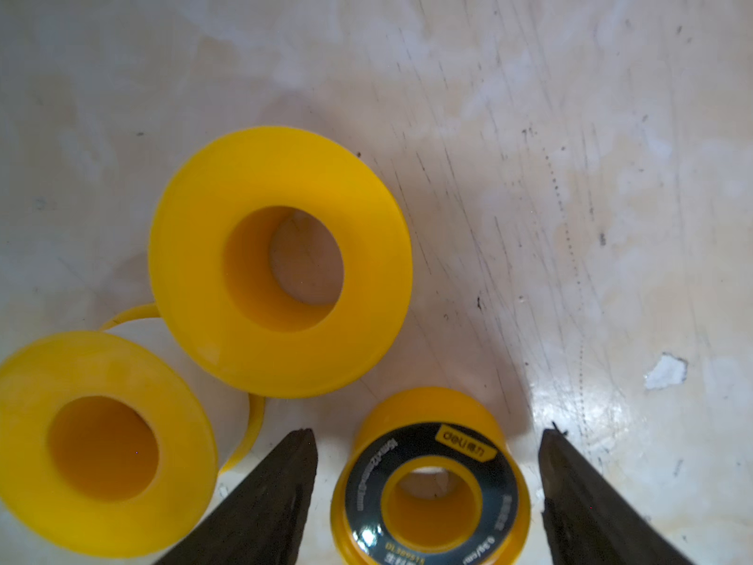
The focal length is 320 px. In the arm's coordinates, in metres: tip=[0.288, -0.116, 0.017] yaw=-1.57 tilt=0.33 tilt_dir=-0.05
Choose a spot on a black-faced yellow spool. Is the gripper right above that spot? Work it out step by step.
Black-faced yellow spool: pixel (430, 428)
Going straight down, the gripper lands at: (419, 451)
Error right in the image ≈ 0.002 m
Error up in the image ≈ 0.014 m
Image right, in the arm's axes = (cos(yaw), sin(yaw)) = (cos(-1.57), sin(-1.57)) = (0.001, -1.000)
Image up, in the arm's axes = (-sin(yaw), cos(yaw)) = (1.000, 0.001)
Move = error right · image right + error up · image up = 0.002 · (0.001, -1.000) + 0.014 · (1.000, 0.001) = (0.014, -0.002) m
Target = tip + move = (0.288, -0.116) + (0.014, -0.002) = (0.302, -0.118) m
Distance to move = √(0.014² + (-0.002)²) = 0.014 m
Lined up (within 0.02 m)? 0.014 < 0.02, so yes
